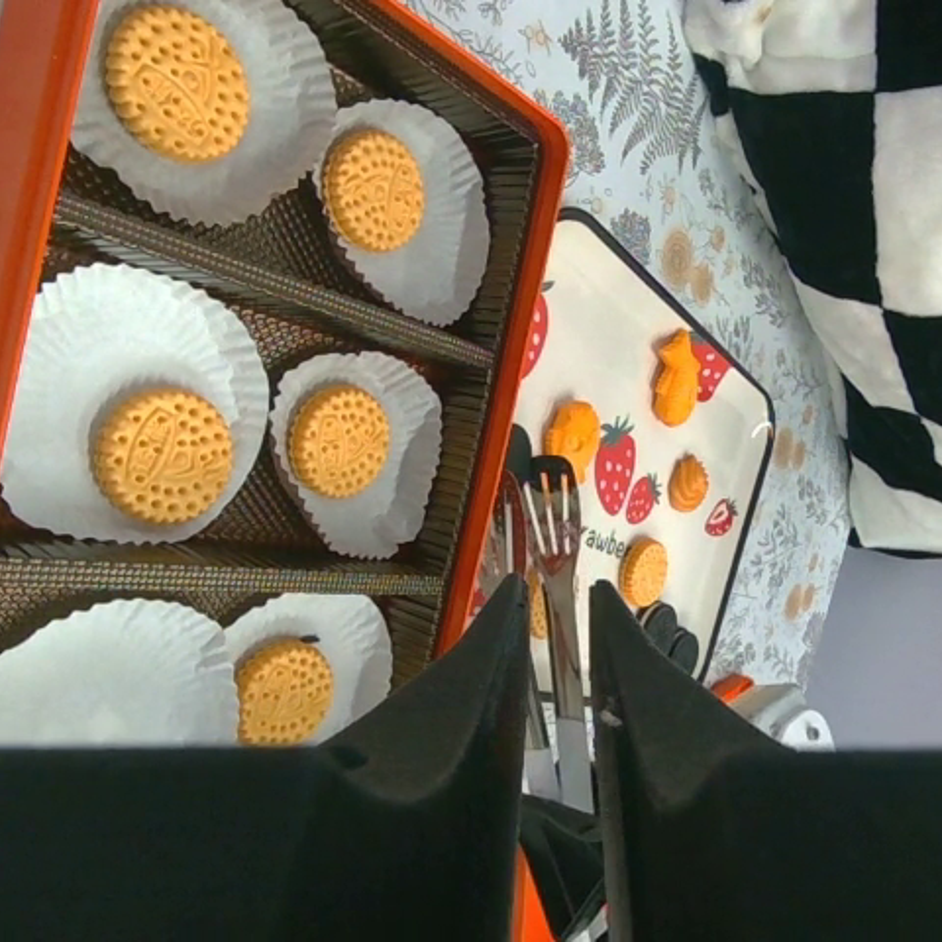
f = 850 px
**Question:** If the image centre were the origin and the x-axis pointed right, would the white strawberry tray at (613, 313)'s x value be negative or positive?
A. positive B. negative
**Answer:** A. positive

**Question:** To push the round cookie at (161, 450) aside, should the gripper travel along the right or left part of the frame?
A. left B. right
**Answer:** A. left

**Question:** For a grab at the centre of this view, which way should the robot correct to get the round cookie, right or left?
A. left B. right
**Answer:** A. left

